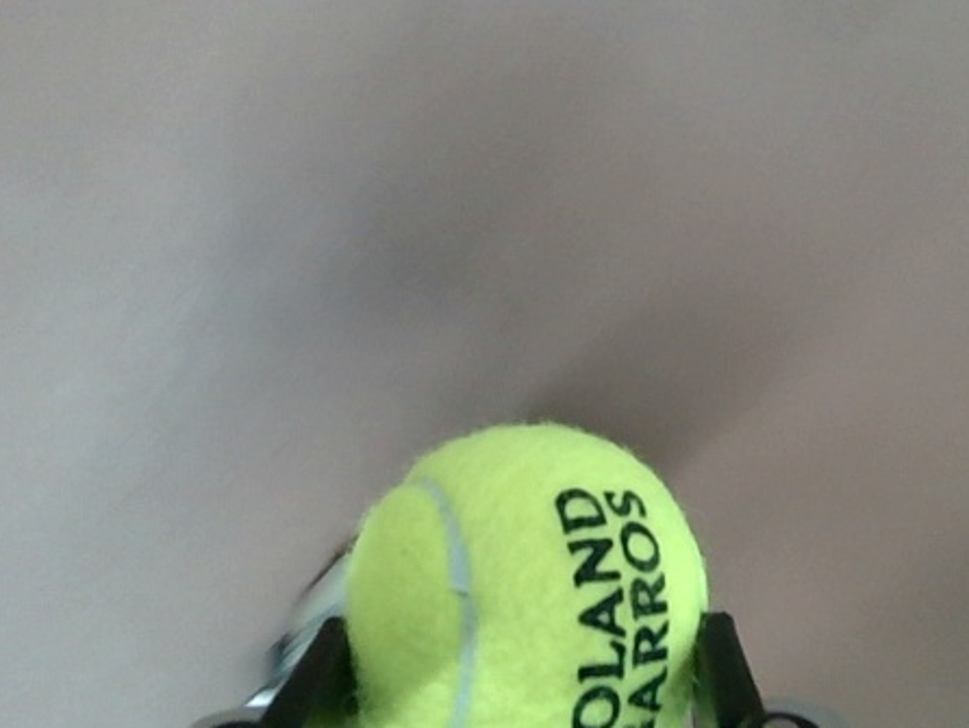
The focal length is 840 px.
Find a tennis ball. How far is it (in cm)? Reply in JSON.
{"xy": [526, 587], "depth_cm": 12.4}
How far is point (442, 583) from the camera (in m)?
0.130
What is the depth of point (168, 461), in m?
0.410
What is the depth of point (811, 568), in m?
0.468
